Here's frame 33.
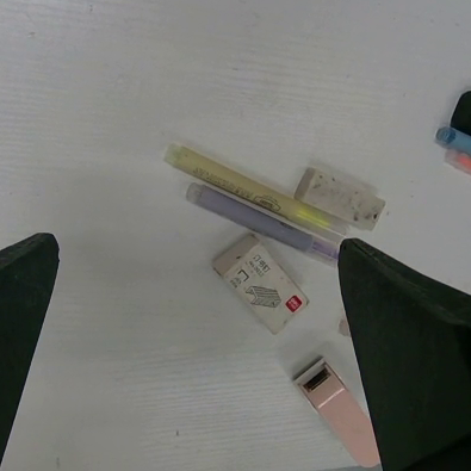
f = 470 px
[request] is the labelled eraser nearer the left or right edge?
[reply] right
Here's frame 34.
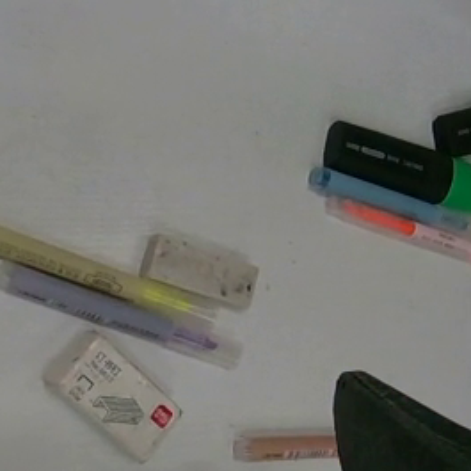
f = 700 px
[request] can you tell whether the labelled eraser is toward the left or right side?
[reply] left
